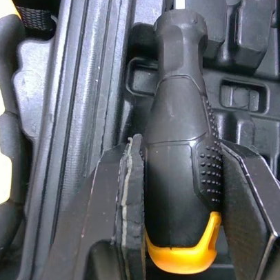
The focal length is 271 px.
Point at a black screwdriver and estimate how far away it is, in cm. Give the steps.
Location: (178, 116)
Opposite edges: (146, 127), (215, 126)
Apparent size = sqrt((215 - 146)^2 + (127 - 126)^2) = 69 px
True size ≈ 2.3 cm
Depth = focal length * true size / apparent size = 271 * 2.3 / 69 = 9.0 cm
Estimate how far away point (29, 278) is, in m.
0.086
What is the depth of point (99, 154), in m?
0.095
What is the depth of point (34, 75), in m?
0.100
